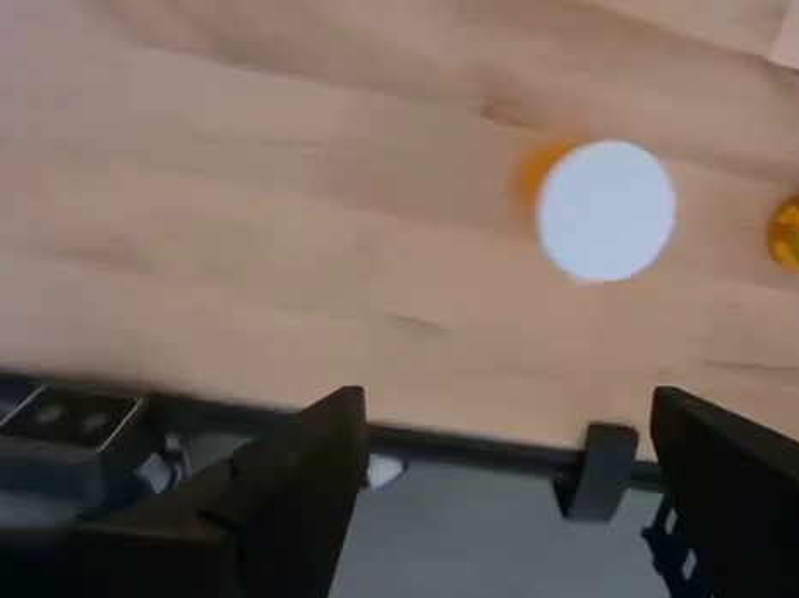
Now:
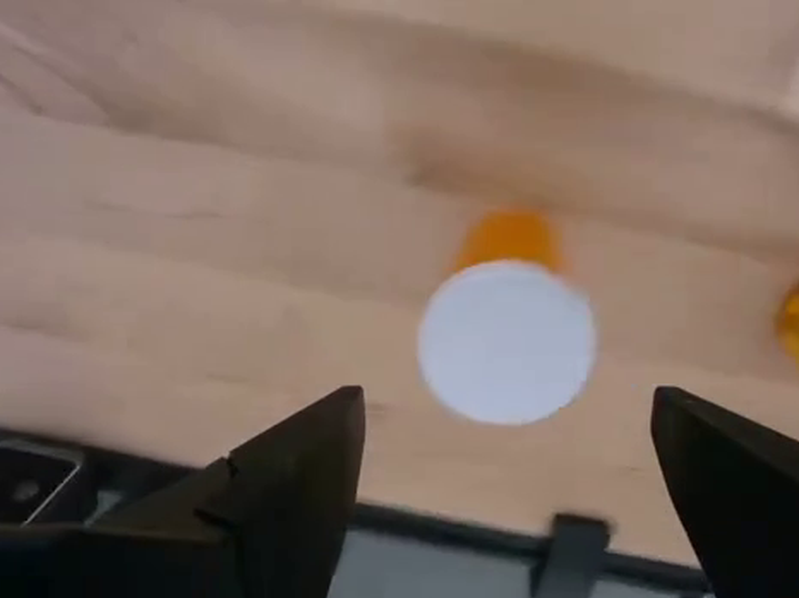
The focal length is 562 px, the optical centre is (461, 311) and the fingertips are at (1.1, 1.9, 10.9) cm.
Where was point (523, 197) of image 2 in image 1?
[570, 128]
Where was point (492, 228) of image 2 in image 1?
[545, 155]
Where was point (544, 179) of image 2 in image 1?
[588, 112]
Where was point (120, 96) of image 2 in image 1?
[229, 30]
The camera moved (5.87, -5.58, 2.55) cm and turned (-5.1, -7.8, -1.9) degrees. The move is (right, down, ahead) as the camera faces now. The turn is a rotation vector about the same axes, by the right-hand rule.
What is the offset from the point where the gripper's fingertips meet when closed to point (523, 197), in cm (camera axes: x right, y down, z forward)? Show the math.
Match in image 1: (570, 128)
Lens distortion: small
Without the rotation = (570, 128) rotated by (5.1, 7.8, 1.9) degrees = (665, 68)
Parallax in x = 665 − 523 = 142 px
Pixels from centre = 665 − 461 = 204 px
Depth = (focal length × move right − pixels from centre × move ahead) ÷ parallax = (562 × 5.87 − 204 × 2.55) ÷ 142 = (3298.94 − 520.2) ÷ 142 = 2778.74 ÷ 142 = 19.6 cm
Right of the camera = (x − centre x) × depth ÷ focal length = (523 − 461) × 19.6 ÷ 562 = 2.2 cm
Down from the camera = (y − centre y) × depth ÷ focal length = (197 − 311) × 19.6 ÷ 562 = -4.0 cm
From the fingertips = (right, down, depth) − fingertips = (2.2, -4.0, 19.6) − (1.1, 1.9, 10.9) = (1.1, -5.9, 8.7) cm
Would the fingertips close on that exact spot? no
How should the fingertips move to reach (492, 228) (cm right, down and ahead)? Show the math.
Match in image 1: (545, 155)
Lens distortion: small
Without the rotation = (545, 155) rotated by (5.1, 7.8, 1.9) degrees = (636, 98)
Parallax in x = 636 − 492 = 144 px
Pixels from centre = 636 − 461 = 175 px
Depth = (focal length × move right − pixels from centre × move ahead) ÷ parallax = (562 × 5.87 − 175 × 2.55) ÷ 144 = (3298.94 − 446.25) ÷ 144 = 2852.69 ÷ 144 = 19.8 cm
Right of the camera = (x − centre x) × depth ÷ focal length = (492 − 461) × 19.8 ÷ 562 = 1.1 cm
Down from the camera = (y − centre y) × depth ÷ focal length = (228 − 311) × 19.8 ÷ 562 = -2.9 cm
From the fingertips = (right, down, depth) − fingertips = (1.1, -2.9, 19.8) − (1.1, 1.9, 10.9) = (0.0, -4.8, 8.9) cm
Would the fingertips close on that exact spot? no
